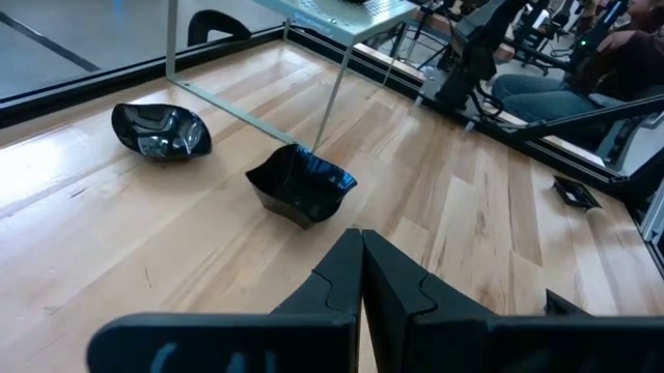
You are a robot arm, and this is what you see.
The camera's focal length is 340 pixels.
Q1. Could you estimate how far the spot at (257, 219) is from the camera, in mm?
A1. Approx. 318 millimetres

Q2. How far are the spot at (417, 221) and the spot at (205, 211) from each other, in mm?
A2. Approx. 229 millimetres

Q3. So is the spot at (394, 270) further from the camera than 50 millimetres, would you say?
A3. Yes

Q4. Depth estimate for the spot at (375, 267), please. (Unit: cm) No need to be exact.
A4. Approx. 8 centimetres

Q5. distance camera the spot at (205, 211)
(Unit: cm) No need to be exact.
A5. Approx. 31 centimetres

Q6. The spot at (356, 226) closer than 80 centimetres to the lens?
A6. Yes

